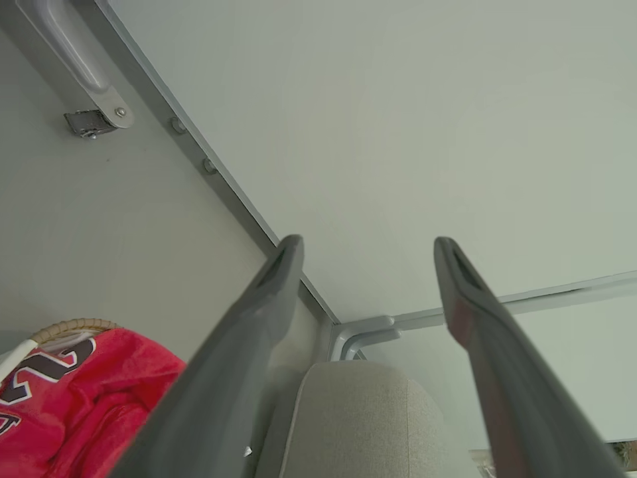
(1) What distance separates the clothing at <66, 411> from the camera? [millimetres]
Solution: about 349 millimetres
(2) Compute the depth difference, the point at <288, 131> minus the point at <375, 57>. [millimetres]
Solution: about 114 millimetres
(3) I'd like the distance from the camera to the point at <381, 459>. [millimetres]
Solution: about 508 millimetres
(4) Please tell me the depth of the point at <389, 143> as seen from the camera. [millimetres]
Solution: about 576 millimetres
